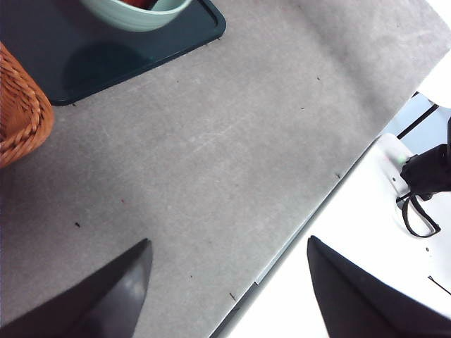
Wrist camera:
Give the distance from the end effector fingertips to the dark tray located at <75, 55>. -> The fingertips are 0.308 m from the dark tray located at <75, 55>.
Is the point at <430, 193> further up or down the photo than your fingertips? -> The point at <430, 193> is further up in the photo.
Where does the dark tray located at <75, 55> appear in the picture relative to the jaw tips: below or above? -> In the picture, the dark tray located at <75, 55> is above the jaw tips.
